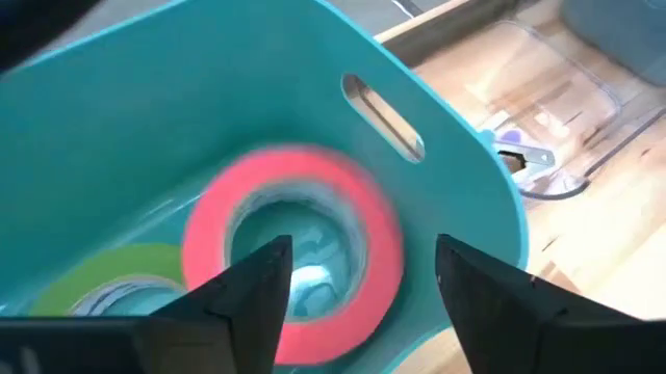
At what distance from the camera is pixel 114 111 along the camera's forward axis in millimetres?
164

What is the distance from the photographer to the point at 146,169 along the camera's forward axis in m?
0.20

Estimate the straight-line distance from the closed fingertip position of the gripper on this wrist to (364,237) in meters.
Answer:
0.08

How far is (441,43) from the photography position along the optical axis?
31.5cm

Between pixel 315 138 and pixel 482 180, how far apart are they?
0.411ft

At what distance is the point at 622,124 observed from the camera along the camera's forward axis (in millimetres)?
287

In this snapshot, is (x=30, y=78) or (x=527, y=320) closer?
(x=527, y=320)

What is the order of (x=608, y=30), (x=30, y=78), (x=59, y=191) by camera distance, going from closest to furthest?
(x=30, y=78), (x=59, y=191), (x=608, y=30)

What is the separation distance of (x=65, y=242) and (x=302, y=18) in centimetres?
18.9

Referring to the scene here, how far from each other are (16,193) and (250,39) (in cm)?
13.7

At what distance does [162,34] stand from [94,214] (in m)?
0.12

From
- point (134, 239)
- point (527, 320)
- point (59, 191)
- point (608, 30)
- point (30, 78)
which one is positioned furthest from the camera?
point (608, 30)

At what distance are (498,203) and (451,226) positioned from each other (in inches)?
1.58

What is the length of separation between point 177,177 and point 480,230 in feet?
0.62

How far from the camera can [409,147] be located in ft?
0.55

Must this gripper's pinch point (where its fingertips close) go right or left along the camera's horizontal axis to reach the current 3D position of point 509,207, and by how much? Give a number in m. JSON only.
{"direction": "right", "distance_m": 0.052}

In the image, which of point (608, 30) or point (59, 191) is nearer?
point (59, 191)

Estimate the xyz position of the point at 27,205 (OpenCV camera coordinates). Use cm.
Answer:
(-15.5, 0.8, 16.9)

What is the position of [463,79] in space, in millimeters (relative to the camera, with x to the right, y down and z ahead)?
(115, -100, 302)

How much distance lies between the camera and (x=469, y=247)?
0.311 feet

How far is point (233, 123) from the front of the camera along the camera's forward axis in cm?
22.0

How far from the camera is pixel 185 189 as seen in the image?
9.26 inches

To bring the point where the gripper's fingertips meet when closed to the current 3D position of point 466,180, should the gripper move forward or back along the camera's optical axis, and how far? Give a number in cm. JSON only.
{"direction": "forward", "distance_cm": 3.0}

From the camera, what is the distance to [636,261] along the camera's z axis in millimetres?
236

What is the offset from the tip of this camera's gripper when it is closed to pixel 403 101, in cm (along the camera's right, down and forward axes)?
(2.0, -5.8, 3.7)

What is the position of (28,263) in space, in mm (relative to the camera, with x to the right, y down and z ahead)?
(-177, 42, 193)
